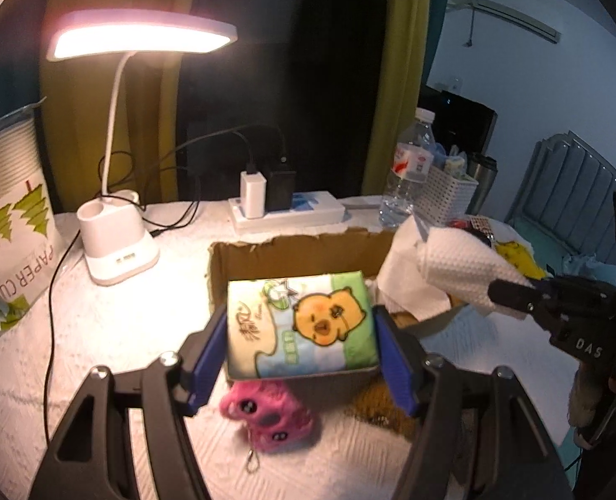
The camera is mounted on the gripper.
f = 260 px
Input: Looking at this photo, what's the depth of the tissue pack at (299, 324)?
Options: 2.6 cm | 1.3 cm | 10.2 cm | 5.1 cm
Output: 10.2 cm
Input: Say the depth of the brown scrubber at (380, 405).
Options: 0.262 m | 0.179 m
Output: 0.179 m
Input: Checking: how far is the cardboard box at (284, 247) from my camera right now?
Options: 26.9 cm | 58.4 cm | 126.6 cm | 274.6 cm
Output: 26.9 cm
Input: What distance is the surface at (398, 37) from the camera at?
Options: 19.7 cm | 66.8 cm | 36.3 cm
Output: 66.8 cm
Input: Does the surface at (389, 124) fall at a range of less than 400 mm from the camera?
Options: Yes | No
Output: No
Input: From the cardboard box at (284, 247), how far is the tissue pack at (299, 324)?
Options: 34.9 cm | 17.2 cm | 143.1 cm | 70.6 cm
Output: 17.2 cm
